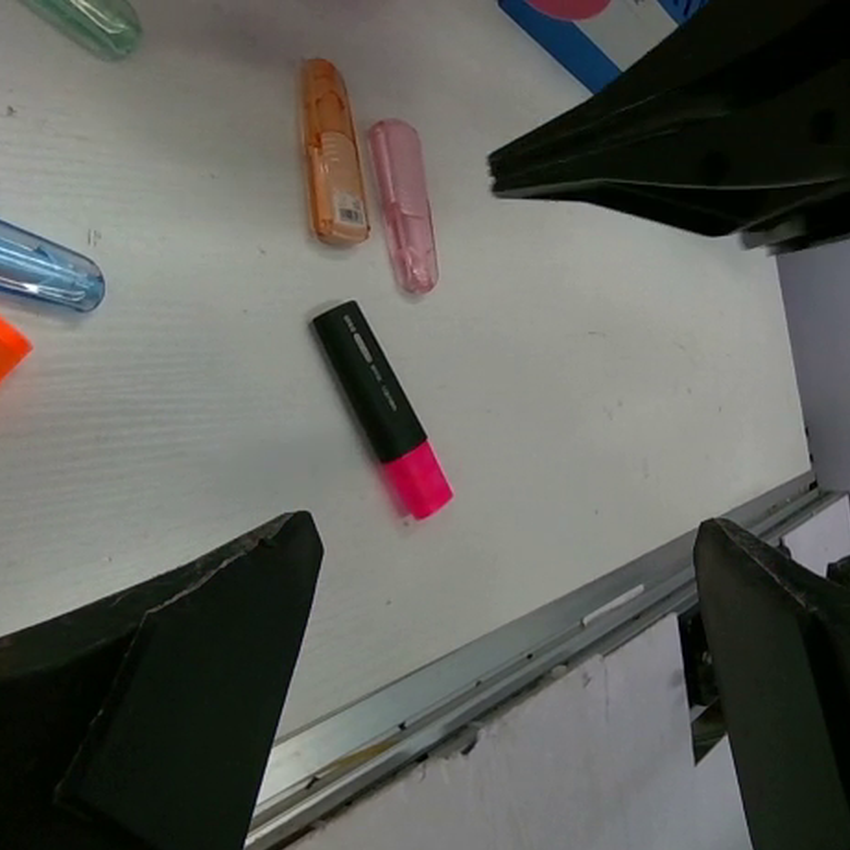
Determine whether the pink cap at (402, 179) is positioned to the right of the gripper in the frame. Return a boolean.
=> false
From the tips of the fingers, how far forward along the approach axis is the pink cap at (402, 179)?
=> 246 millimeters
